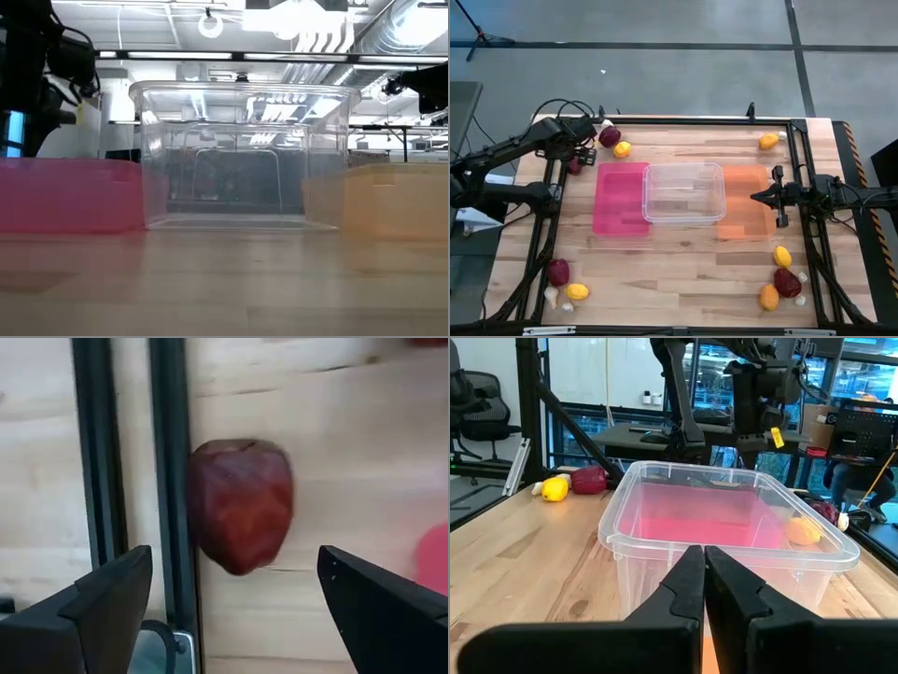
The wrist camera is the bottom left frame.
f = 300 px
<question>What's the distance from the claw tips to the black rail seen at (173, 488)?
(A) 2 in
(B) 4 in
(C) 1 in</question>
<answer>(B) 4 in</answer>
